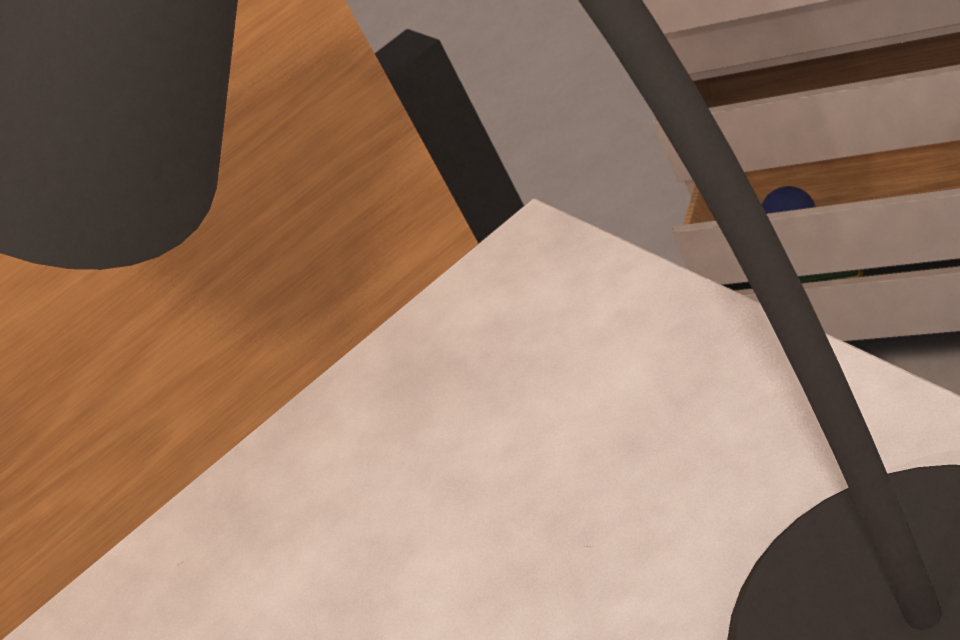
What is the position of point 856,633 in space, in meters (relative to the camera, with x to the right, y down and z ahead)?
(0.123, 0.103, 0.477)

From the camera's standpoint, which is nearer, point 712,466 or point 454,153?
point 712,466

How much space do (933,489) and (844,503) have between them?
0.102ft

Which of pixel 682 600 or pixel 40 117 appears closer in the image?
pixel 40 117

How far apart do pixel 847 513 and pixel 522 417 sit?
0.585 ft

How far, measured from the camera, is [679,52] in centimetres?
168.0

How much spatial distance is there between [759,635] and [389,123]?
0.47 meters

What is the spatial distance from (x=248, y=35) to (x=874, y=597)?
1.602 feet

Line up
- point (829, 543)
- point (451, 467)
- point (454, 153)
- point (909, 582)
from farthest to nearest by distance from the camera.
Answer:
point (454, 153) > point (451, 467) > point (829, 543) > point (909, 582)

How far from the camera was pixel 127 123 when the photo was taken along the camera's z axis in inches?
13.65

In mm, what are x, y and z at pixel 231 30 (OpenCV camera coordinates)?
(-61, -72, 360)

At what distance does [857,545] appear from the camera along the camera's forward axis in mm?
502

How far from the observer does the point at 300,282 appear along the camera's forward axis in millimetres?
884

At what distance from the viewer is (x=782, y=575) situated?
19.92 inches

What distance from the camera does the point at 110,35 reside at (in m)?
0.33

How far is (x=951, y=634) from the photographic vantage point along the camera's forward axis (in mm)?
462

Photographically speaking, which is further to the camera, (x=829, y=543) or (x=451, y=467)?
(x=451, y=467)

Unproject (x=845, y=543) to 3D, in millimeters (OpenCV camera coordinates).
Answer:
(127, 77, 505)

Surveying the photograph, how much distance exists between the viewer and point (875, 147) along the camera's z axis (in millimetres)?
1623

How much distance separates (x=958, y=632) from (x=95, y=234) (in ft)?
0.96

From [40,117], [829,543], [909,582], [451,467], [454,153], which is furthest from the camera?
[454,153]

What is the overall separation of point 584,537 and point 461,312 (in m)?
0.18

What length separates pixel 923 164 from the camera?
5.725 ft
